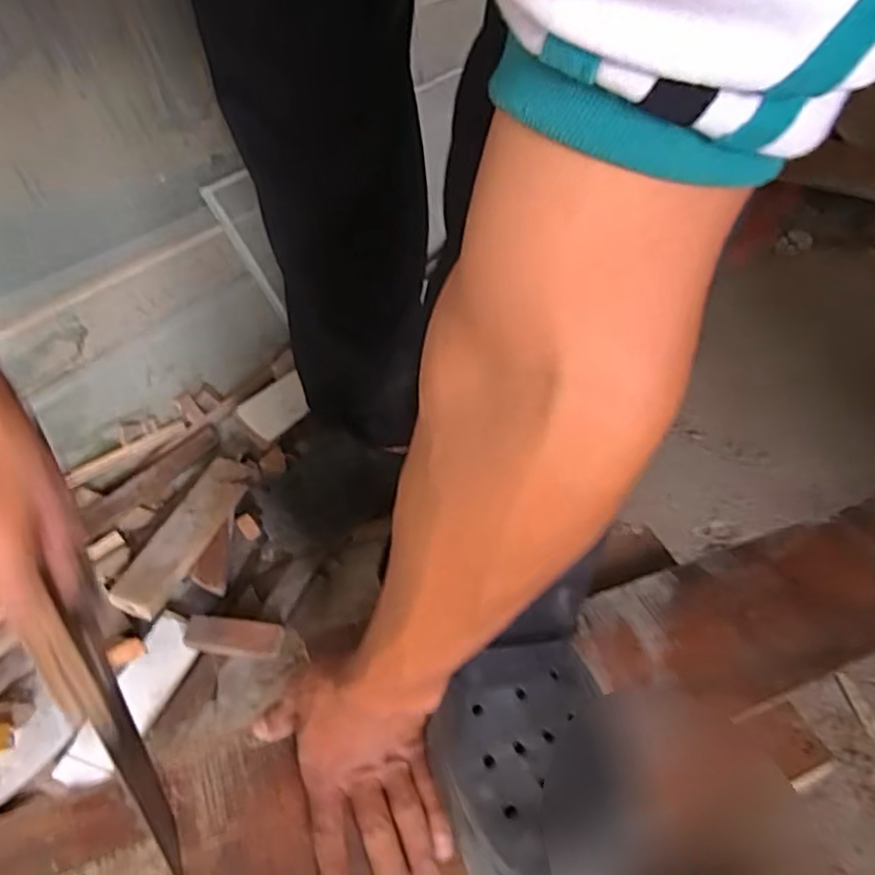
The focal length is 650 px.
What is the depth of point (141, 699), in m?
0.656
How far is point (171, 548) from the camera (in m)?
0.766
